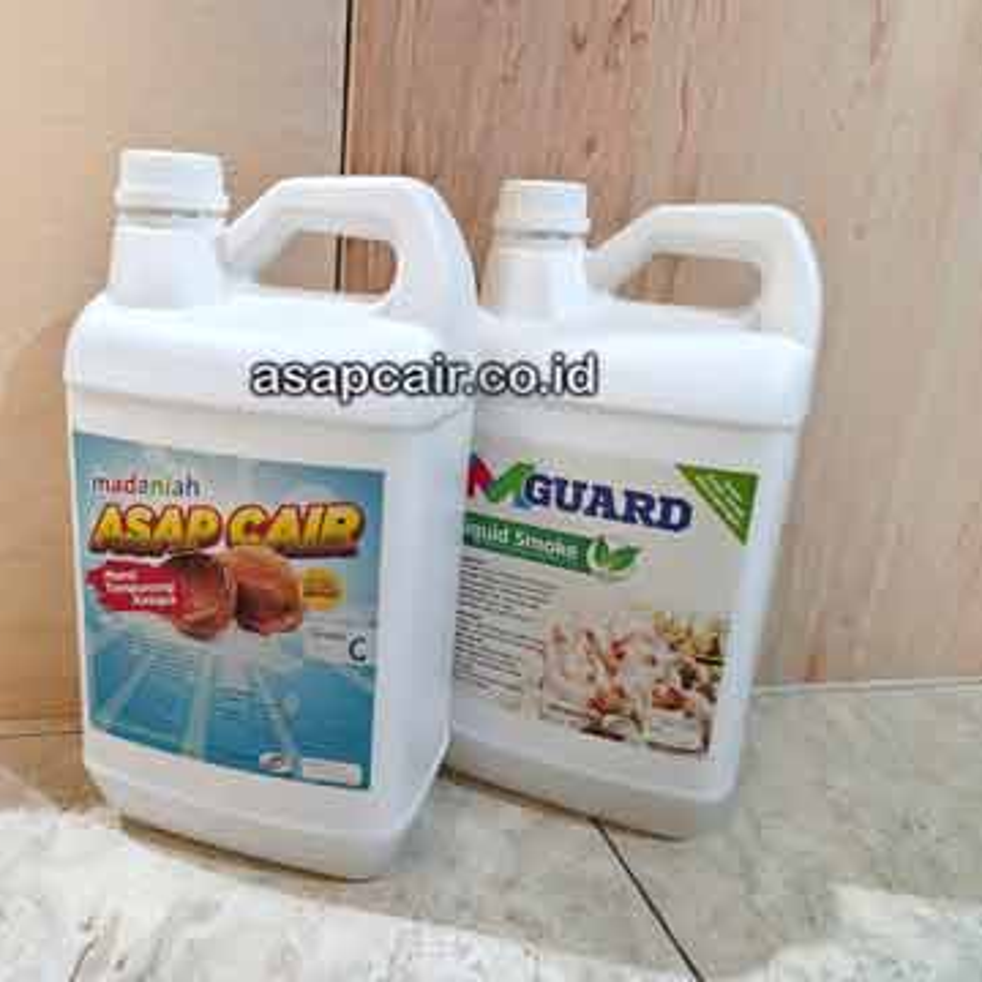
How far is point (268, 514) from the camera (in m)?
0.38
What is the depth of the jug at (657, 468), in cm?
48.4
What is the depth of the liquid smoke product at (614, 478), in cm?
48.4
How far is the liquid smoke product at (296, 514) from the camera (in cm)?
43.9
